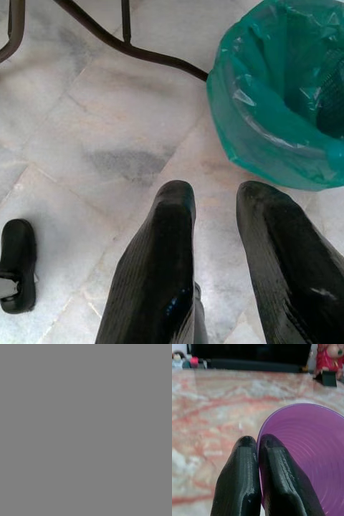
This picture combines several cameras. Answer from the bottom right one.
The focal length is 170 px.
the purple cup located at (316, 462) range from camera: 14.0cm
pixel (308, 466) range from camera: 14.4cm
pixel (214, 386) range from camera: 59.3cm
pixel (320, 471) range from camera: 13.6cm
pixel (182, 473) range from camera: 25.4cm
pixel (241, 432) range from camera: 36.8cm
